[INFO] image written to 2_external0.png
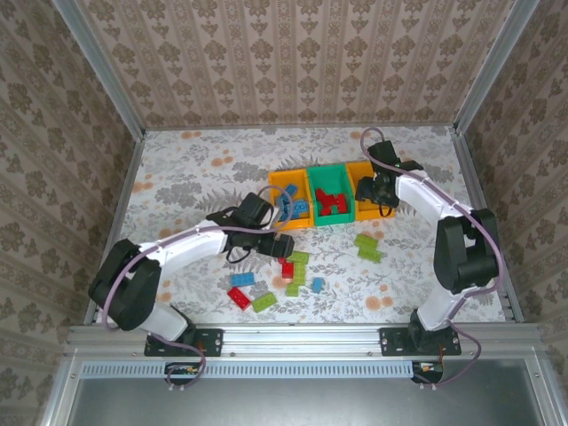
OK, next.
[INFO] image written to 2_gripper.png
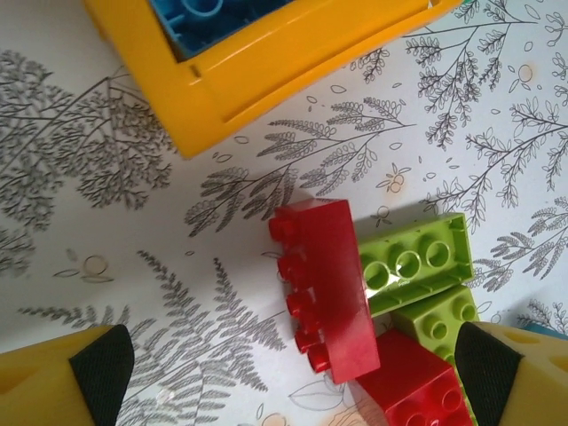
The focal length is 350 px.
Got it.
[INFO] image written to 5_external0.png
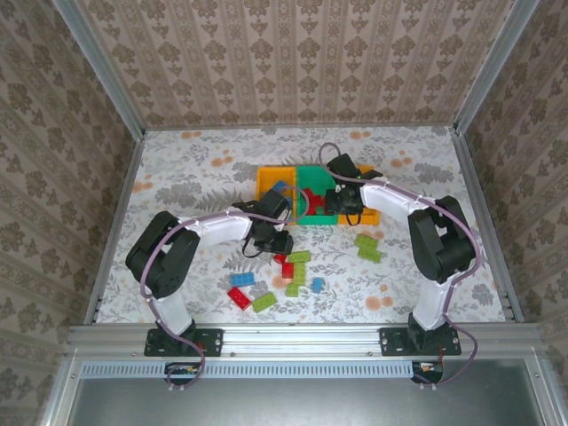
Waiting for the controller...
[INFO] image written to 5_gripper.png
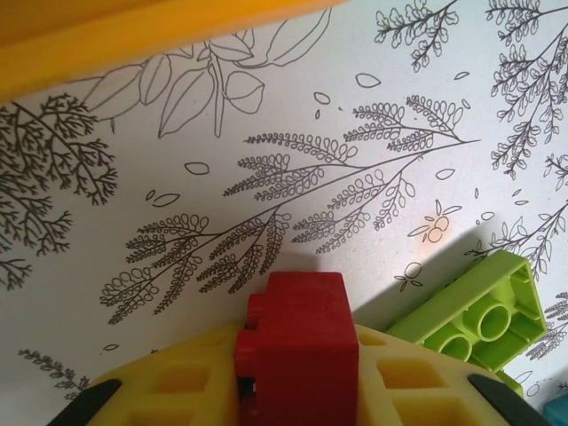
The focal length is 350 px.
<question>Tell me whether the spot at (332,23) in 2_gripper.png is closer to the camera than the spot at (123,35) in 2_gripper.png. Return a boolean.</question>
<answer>False</answer>
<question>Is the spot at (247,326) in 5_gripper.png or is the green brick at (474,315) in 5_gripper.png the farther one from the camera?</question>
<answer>I'd go with the green brick at (474,315) in 5_gripper.png.</answer>
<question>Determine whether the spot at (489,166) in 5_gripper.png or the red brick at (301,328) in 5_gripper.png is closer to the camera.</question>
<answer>I'd say the red brick at (301,328) in 5_gripper.png.</answer>
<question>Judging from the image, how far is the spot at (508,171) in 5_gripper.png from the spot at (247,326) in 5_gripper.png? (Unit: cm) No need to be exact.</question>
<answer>My estimate is 9 centimetres.</answer>
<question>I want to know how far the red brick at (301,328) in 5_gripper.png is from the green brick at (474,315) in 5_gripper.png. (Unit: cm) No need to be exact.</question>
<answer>They're about 7 centimetres apart.</answer>
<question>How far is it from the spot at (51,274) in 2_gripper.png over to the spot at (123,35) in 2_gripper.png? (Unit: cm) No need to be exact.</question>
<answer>About 9 centimetres apart.</answer>
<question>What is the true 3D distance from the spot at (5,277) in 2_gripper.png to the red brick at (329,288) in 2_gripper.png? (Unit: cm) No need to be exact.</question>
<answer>It's about 11 centimetres.</answer>
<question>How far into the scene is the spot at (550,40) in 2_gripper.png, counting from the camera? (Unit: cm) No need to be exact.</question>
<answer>Somewhere near 18 centimetres.</answer>
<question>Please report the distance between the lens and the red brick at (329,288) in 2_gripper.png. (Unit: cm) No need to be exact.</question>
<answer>Maybe 12 centimetres.</answer>
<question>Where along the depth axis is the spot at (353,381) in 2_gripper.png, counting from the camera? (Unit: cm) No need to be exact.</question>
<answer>The depth is 14 centimetres.</answer>
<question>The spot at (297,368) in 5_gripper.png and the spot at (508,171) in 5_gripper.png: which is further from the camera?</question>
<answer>The spot at (508,171) in 5_gripper.png is deeper.</answer>
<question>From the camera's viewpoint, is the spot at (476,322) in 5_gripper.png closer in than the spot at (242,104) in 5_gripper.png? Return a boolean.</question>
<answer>False</answer>
